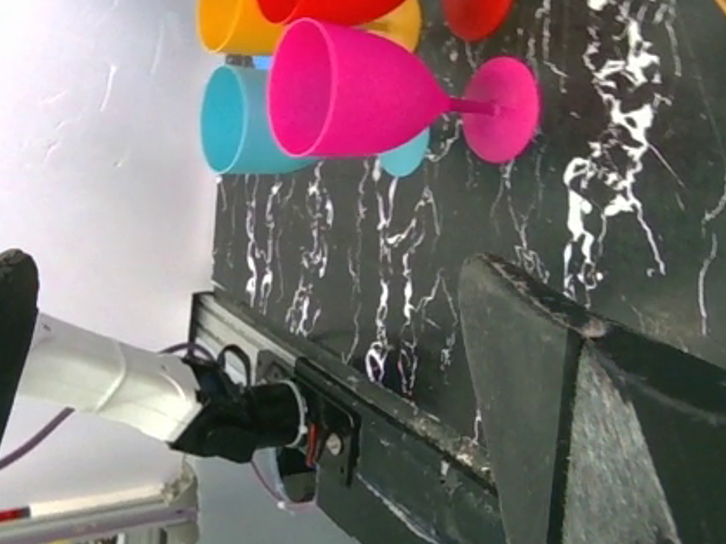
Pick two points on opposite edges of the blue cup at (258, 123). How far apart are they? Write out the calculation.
True span ≈ 7.3 cm
Edges: (258, 70), (258, 172)
Span in pixels = 172 − 70 = 102 px
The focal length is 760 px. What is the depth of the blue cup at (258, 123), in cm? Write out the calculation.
Depth = focal length × true span / span in pixels = 760 × 7.3 / 102 = 54.4 cm
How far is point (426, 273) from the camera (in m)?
0.604
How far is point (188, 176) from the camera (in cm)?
99.4
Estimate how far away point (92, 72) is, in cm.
92.2
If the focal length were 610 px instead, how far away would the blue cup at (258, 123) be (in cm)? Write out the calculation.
Depth = focal length × true span / span in pixels = 610 × 7.3 / 102 = 43.7 cm
